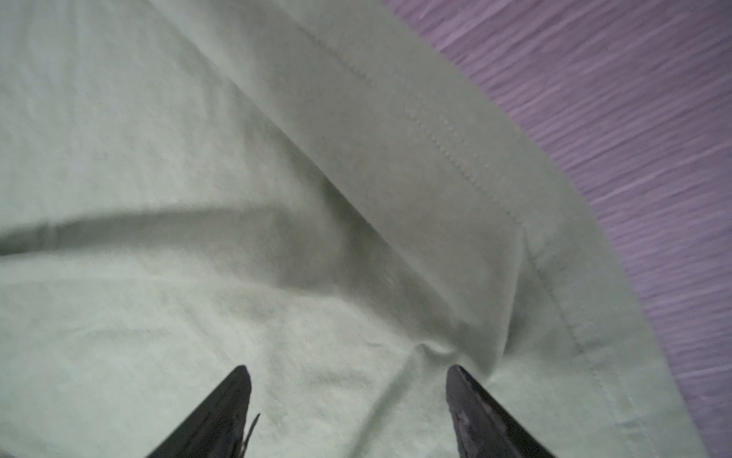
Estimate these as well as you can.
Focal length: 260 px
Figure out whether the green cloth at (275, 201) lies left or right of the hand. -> left
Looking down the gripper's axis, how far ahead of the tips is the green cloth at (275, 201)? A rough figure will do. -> 4 centimeters
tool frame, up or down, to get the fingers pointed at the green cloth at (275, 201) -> up
